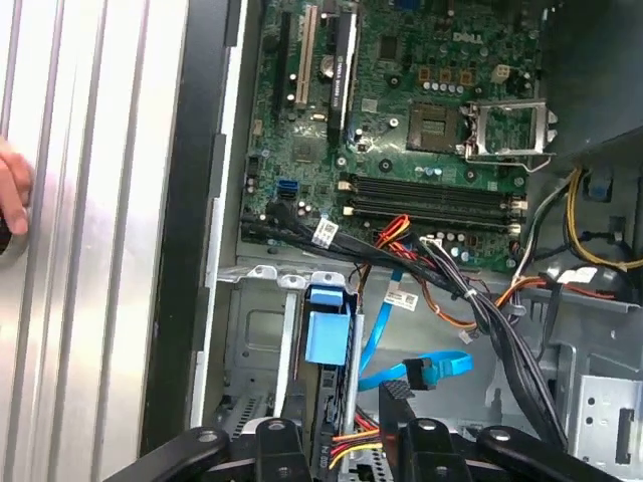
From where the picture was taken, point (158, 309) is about 19.0 centimetres away.
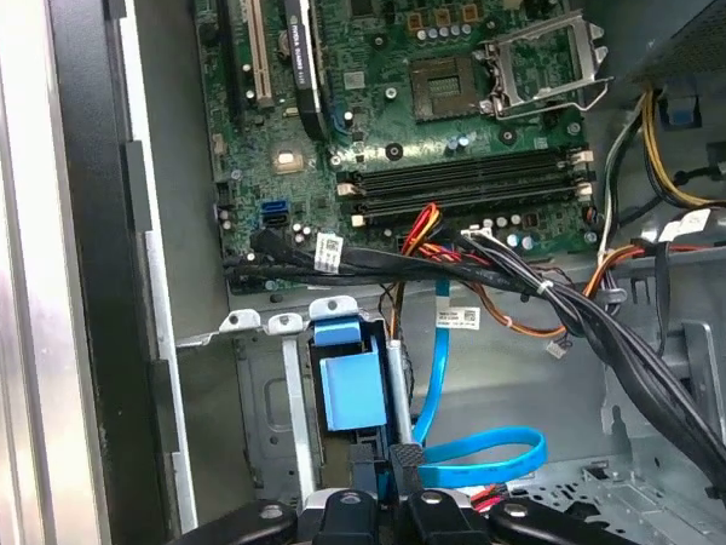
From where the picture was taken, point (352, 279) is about 24.9 centimetres away.
